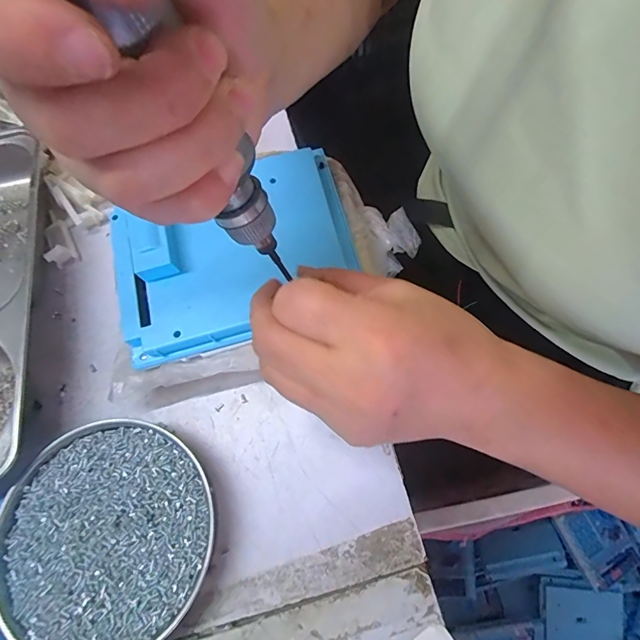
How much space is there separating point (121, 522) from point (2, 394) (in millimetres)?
136

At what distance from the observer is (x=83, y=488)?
28.8cm

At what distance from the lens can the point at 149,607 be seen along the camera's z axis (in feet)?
0.843

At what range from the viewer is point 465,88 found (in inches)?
8.55

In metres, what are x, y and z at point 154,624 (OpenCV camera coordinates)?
(-0.096, 0.177, 0.253)

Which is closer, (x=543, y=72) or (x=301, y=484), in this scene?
(x=543, y=72)

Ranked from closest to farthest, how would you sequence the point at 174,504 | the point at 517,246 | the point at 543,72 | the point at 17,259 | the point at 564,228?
the point at 543,72 < the point at 564,228 < the point at 517,246 < the point at 174,504 < the point at 17,259

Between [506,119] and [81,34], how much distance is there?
18.2cm

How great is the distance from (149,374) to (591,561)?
0.741m

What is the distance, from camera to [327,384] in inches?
6.67

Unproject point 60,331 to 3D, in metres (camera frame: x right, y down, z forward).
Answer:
(-0.202, 0.009, 0.343)

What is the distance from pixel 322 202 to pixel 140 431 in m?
0.201

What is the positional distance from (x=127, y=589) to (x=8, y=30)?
0.945 feet

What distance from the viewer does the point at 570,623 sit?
2.310 ft

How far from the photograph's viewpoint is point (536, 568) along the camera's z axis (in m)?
0.678

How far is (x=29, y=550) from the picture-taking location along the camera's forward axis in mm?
275

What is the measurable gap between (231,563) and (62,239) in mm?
292

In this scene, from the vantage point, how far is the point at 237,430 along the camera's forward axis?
30.4 centimetres

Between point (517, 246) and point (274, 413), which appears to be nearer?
point (517, 246)

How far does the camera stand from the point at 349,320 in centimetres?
16.6

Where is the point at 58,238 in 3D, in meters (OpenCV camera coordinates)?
(-0.220, -0.069, 0.370)

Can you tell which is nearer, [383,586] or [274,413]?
[383,586]

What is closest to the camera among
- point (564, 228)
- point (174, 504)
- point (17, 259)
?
point (564, 228)
